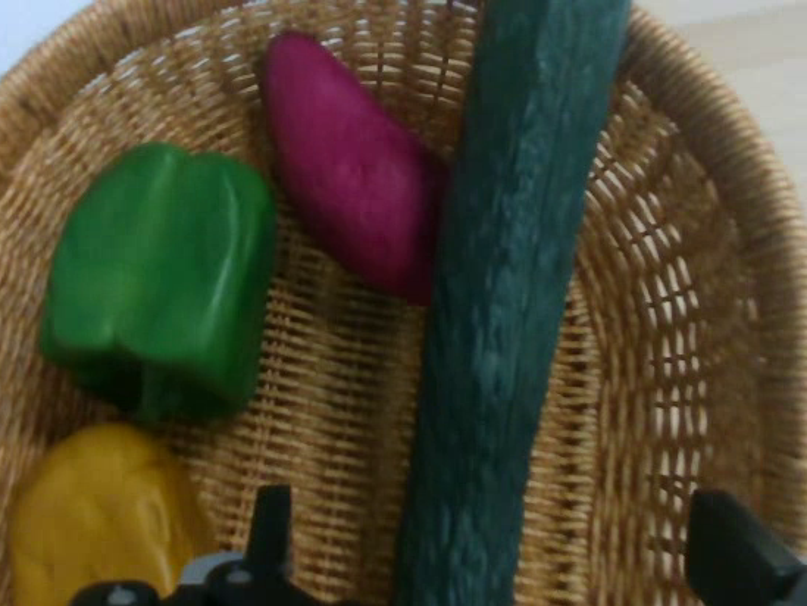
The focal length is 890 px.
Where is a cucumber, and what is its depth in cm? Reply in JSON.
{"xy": [515, 294], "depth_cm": 24.1}
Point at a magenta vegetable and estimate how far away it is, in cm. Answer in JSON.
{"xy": [350, 162], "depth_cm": 28.9}
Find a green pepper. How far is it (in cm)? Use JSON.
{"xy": [160, 281], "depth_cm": 26.4}
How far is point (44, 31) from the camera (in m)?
0.375
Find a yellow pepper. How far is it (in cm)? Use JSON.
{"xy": [102, 530], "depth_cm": 25.7}
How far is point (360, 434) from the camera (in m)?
0.308
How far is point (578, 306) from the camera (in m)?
0.312
